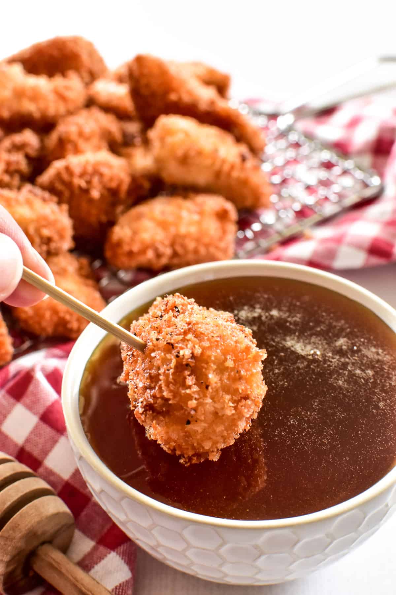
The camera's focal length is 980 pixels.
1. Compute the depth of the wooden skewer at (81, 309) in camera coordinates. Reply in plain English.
Close to 25.0 cm.
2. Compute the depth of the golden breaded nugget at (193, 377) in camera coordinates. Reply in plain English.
Close to 25.0 cm.
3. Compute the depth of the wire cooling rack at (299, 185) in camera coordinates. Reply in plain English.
Close to 44.9 cm.
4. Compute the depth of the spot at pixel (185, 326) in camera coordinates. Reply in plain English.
Close to 25.8 cm.
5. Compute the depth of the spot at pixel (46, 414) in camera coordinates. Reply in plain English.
Close to 31.5 cm.
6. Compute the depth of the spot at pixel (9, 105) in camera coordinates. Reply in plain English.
Close to 43.1 cm.
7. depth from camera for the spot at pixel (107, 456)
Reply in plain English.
I'd say 25.5 cm.
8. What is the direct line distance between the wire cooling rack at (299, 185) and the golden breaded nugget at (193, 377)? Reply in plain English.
Best guess: 21.7 cm.
